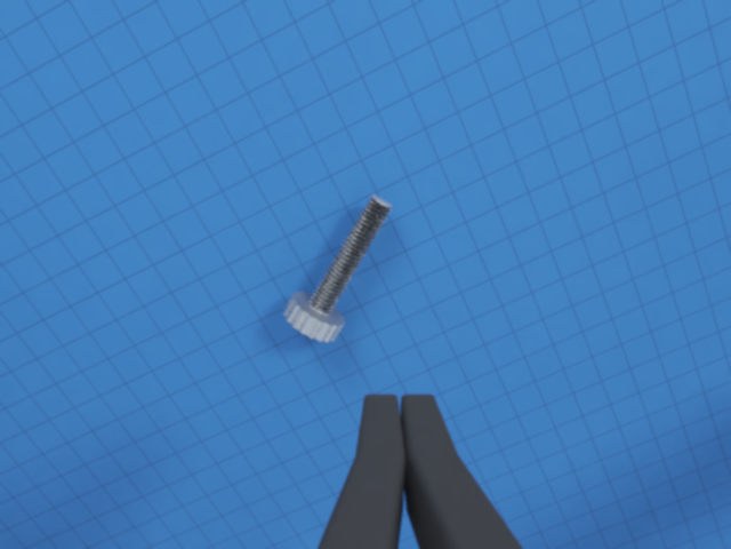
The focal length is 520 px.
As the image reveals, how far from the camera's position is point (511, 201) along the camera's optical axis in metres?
0.25

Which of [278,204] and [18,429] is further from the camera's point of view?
[18,429]

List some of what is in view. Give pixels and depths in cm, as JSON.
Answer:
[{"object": "bolt", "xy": [320, 305], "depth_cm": 24.4}]

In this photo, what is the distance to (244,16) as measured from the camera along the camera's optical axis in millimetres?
223

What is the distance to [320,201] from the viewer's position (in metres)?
0.25

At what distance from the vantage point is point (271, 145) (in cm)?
24.0

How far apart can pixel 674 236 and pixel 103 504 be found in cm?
34.1

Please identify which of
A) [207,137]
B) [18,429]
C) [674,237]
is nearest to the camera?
[207,137]

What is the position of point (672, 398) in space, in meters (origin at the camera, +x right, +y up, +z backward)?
(0.168, -0.068, -0.287)

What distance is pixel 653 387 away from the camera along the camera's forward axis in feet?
0.93

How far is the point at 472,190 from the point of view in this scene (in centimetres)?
24.8

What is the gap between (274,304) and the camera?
10.38 inches

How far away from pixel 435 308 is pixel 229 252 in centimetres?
10.7

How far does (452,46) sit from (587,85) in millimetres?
64

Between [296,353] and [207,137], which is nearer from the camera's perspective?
[207,137]

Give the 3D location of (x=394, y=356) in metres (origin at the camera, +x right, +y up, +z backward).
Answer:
(0.015, -0.043, -0.274)

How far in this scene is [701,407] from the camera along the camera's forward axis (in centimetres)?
28.9

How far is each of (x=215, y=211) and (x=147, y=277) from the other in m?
0.05
